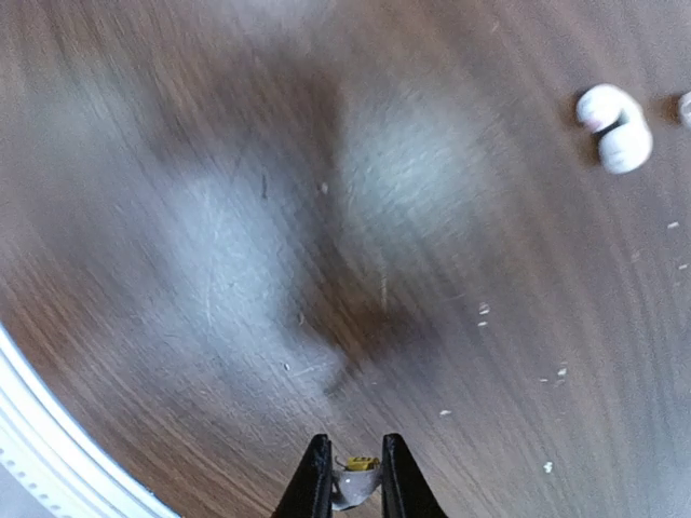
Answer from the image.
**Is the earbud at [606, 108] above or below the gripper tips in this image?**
In the image, the earbud at [606, 108] is above the gripper tips.

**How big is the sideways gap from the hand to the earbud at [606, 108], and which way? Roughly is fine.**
For the fingers to line up with the earbud at [606, 108], the hand should shift 0.08 m to the right.

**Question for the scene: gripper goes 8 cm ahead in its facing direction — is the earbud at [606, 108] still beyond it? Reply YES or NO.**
NO

